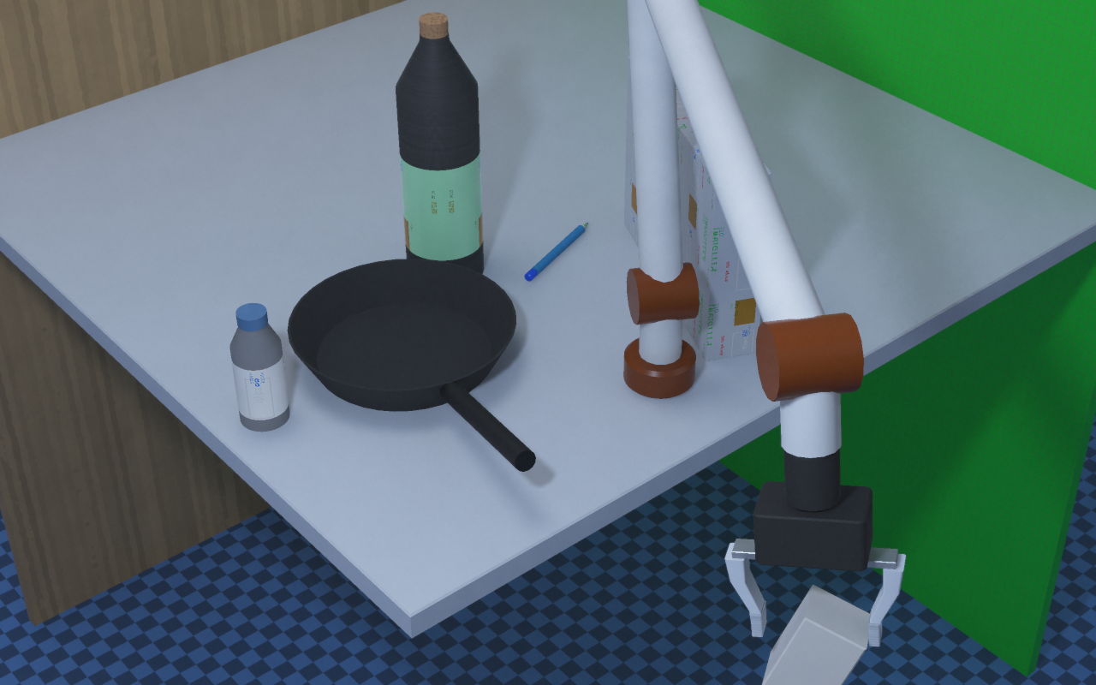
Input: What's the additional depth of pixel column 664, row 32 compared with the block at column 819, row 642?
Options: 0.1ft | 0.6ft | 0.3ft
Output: 0.6ft
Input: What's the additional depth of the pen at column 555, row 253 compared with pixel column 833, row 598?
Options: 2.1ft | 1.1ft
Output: 2.1ft
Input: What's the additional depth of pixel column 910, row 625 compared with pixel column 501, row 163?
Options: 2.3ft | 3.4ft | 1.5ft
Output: 1.5ft
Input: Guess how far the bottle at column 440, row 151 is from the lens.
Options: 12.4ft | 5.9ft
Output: 5.9ft
